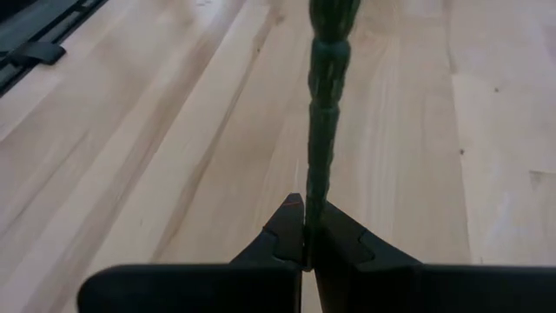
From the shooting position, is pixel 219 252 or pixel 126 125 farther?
pixel 126 125

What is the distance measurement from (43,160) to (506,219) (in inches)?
13.76

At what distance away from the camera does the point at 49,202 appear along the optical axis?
0.21m

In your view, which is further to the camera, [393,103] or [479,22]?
[479,22]

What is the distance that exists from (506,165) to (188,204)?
9.29 inches

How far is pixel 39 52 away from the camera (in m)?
0.30

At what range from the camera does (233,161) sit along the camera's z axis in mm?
219

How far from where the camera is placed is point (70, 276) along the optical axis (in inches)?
6.91

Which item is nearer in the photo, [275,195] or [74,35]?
[275,195]

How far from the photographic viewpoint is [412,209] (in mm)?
191

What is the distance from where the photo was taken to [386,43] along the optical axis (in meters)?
0.29

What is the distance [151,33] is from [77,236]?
238mm

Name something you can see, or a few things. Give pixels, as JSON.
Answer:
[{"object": "green stem", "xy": [326, 96]}]

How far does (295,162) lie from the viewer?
216mm

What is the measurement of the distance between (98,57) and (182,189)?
205mm

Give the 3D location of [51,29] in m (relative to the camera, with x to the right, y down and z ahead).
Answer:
(-0.271, -0.152, 0.330)

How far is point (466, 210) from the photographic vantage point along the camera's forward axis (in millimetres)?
189

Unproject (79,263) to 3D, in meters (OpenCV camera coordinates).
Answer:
(-0.130, 0.068, 0.180)
